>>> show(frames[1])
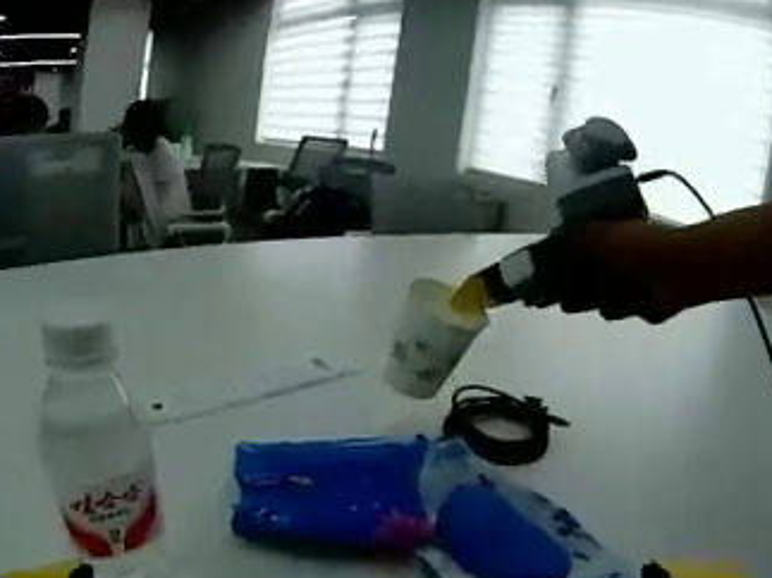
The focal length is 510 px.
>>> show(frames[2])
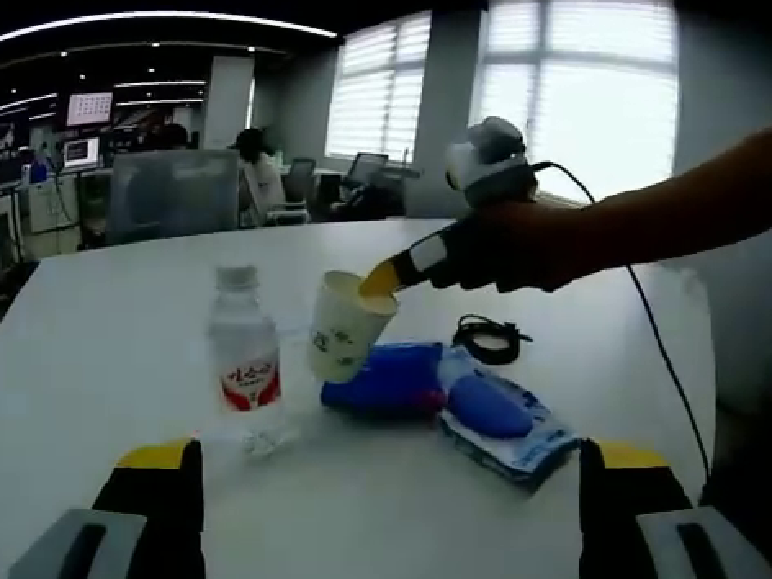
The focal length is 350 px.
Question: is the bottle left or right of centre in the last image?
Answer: left

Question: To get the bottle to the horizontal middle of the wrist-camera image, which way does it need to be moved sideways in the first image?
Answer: right

